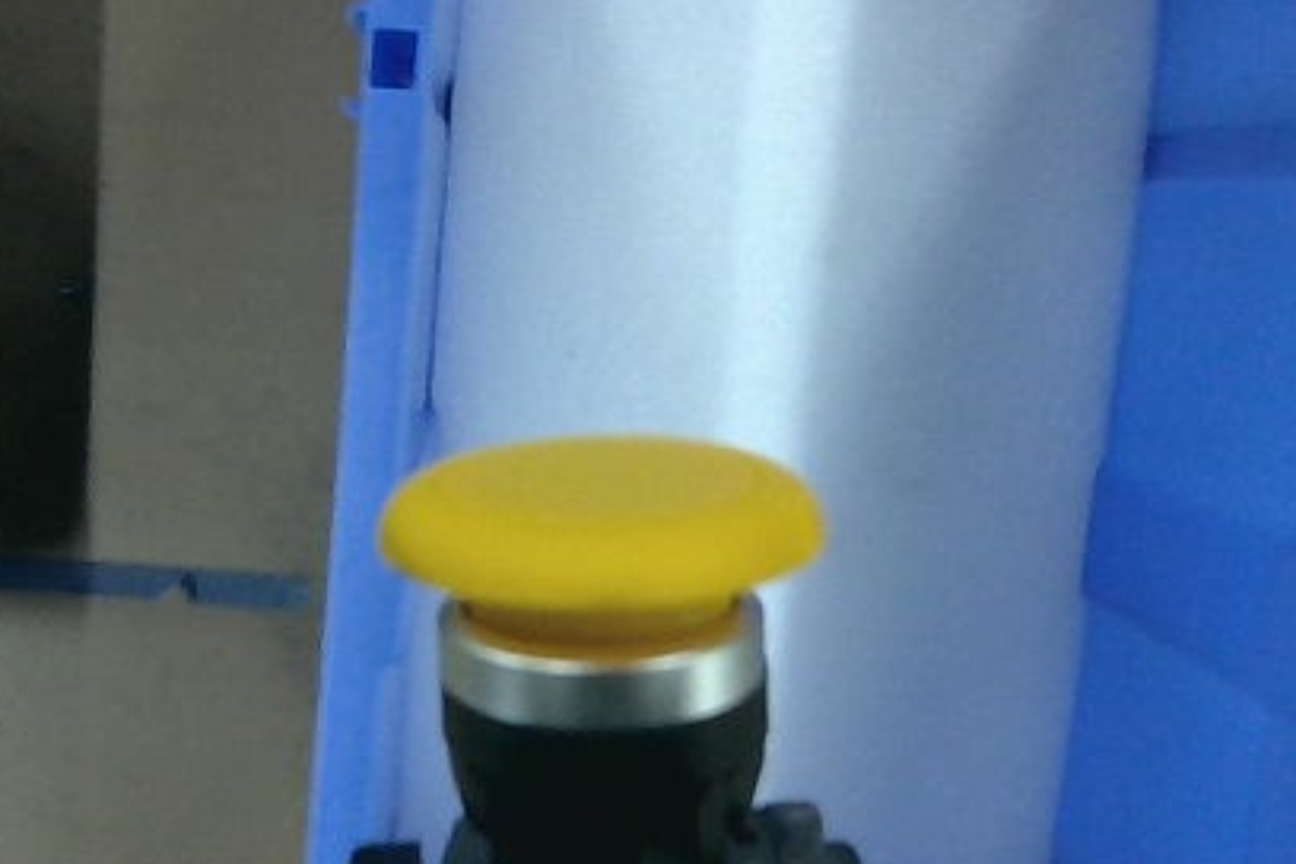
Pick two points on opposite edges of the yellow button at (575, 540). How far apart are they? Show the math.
Actual size ≈ 4.4 cm
Opposite edges: (382, 540), (821, 540)
Size in the image = 821 - 382 = 439 px
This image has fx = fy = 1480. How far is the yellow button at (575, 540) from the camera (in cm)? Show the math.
Distance from the camera = focal length × actual size / size in the image = 1480 × 4.4 / 439 = 14.8 cm
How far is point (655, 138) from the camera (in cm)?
36.8
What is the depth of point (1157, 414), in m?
0.354
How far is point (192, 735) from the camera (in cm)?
42.1
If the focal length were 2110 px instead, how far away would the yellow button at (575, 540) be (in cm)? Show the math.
Distance from the camera = focal length × actual size / size in the image = 2110 × 4.4 / 439 = 21.1 cm
